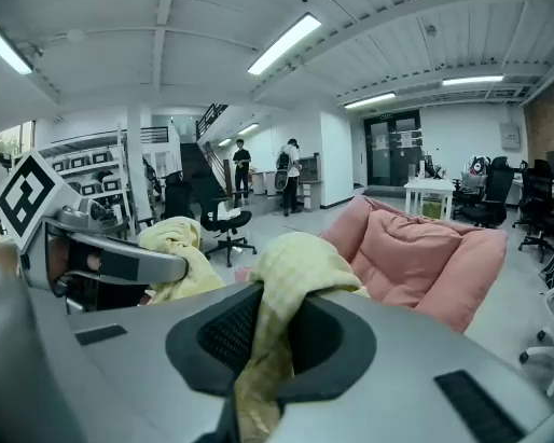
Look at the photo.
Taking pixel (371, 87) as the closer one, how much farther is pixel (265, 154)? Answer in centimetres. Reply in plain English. I'd say 242 cm.
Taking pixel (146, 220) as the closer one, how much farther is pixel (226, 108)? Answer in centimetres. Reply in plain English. I'd say 249 cm.
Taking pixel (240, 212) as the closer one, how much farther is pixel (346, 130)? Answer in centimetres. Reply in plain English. I'd say 182 cm.
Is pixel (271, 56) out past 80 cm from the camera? yes
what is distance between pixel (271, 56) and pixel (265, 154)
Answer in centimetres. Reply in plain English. Close to 373 cm.
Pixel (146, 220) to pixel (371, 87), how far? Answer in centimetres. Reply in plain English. About 498 cm.
